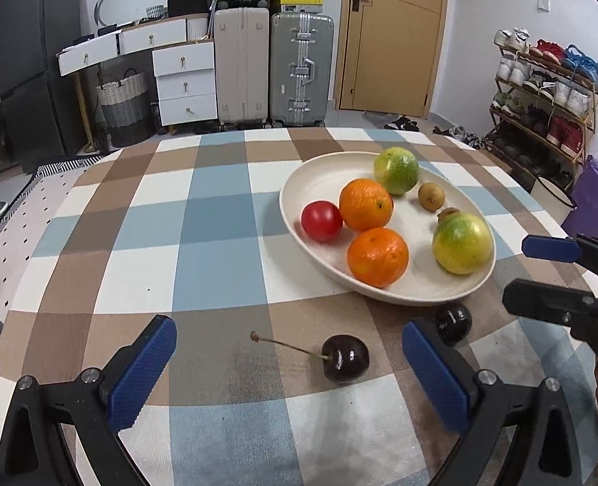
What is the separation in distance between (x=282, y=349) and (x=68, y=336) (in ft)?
0.686

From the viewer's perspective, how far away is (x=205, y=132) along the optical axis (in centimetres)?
199.3

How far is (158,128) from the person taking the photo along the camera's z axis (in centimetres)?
196.3

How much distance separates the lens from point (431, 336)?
0.095m

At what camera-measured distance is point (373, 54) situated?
7.139 ft

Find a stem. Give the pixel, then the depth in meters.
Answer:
[287, 344], 0.210 meters

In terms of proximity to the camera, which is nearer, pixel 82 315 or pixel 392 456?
pixel 392 456

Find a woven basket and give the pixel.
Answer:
(124, 104)

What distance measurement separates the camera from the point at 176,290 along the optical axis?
238mm

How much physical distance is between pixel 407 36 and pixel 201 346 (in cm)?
312.2

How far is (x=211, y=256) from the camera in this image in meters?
0.273

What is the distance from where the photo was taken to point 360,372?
0.576 feet

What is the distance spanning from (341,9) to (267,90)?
4.043 ft

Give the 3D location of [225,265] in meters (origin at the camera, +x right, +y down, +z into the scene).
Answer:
(-0.074, 0.023, 0.267)

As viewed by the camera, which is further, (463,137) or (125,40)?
(463,137)

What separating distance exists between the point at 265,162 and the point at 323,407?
0.366m

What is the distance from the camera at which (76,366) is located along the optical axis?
161mm

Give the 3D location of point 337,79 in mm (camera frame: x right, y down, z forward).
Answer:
(399, -1627, 2344)

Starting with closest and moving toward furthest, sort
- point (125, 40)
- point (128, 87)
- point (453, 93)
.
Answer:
point (125, 40)
point (128, 87)
point (453, 93)

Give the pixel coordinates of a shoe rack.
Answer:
(547,95)

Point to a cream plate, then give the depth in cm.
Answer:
[323, 175], 36.8 cm
